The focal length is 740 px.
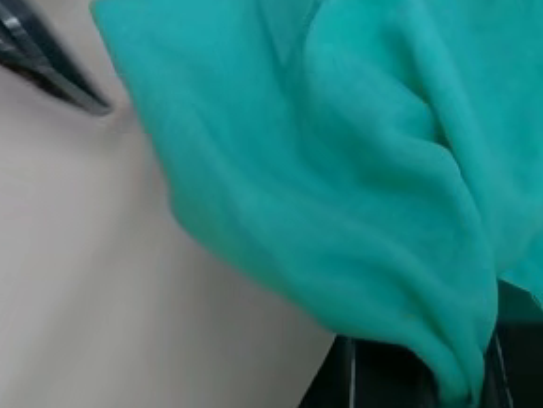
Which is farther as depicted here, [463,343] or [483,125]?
[483,125]

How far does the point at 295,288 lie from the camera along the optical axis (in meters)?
0.076

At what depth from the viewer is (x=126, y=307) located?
0.200 m

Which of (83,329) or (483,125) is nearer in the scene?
(483,125)

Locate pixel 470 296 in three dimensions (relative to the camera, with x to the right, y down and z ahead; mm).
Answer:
(19, 9, 68)

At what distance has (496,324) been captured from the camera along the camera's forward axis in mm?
68

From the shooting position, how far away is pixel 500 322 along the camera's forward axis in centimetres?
6.8

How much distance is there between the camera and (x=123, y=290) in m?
0.203

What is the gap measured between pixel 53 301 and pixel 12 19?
0.072 metres

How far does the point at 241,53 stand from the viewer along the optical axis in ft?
0.381

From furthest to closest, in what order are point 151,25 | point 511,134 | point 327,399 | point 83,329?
point 83,329, point 151,25, point 511,134, point 327,399

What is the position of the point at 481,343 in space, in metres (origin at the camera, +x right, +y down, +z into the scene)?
(0.020, 0.013, 0.066)

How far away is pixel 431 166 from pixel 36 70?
0.138 metres

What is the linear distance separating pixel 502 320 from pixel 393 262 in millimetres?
12

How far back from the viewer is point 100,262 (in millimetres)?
209

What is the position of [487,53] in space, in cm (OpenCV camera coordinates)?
(3.3, -2.3, 10.9)

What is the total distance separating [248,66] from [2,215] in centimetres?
13.4

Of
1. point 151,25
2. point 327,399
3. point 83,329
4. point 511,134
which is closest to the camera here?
point 327,399

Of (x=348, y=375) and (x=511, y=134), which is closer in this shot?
(x=348, y=375)

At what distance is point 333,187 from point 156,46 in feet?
0.174

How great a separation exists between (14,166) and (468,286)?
18.8cm

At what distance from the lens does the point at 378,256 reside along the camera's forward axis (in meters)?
0.072

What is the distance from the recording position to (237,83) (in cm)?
11.1
